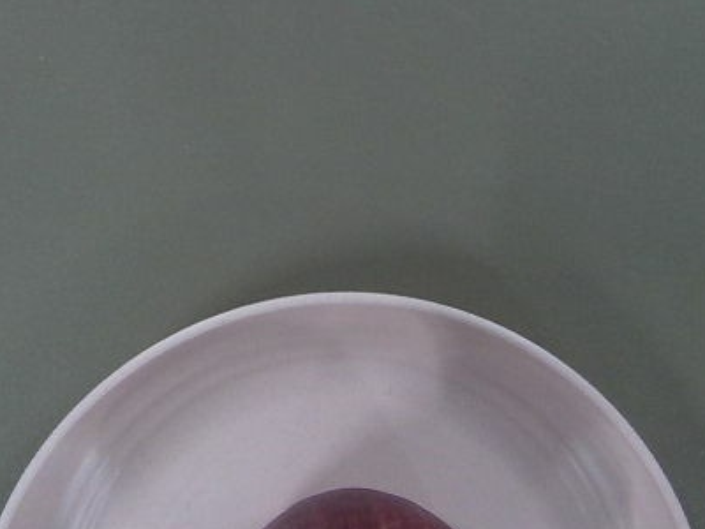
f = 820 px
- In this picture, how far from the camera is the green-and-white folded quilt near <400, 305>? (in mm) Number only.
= No green-and-white folded quilt visible.
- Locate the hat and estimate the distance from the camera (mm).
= Not visible.
